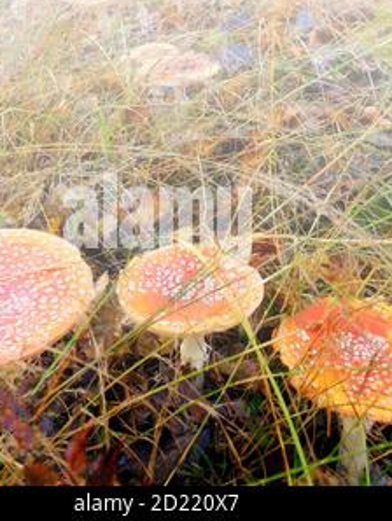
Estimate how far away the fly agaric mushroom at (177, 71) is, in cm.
82.1
